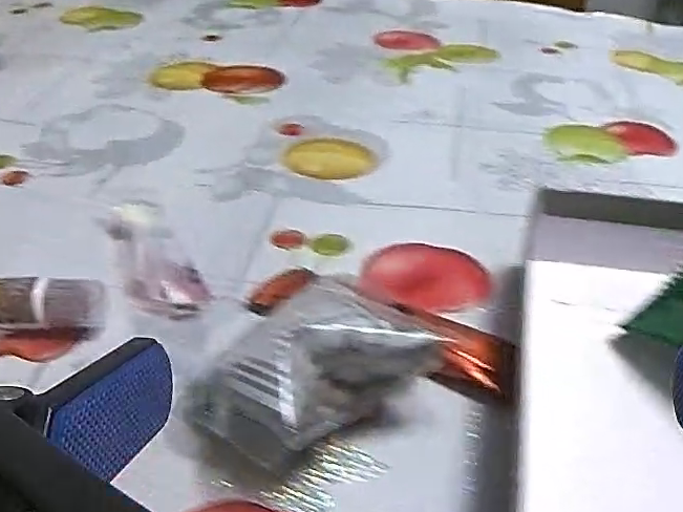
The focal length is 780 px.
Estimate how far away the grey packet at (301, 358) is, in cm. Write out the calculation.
True span ≈ 4.8 cm
Edge pixels: (269, 313), (350, 428)
Span in the image = √((350 − 269)² + (428 − 313)²) = 141 px
Distance from the camera = focal length × true span ÷ span in the image = 780 × 4.8 ÷ 141 = 26.6 cm
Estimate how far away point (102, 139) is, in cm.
45.9
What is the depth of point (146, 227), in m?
0.37
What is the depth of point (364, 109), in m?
0.52
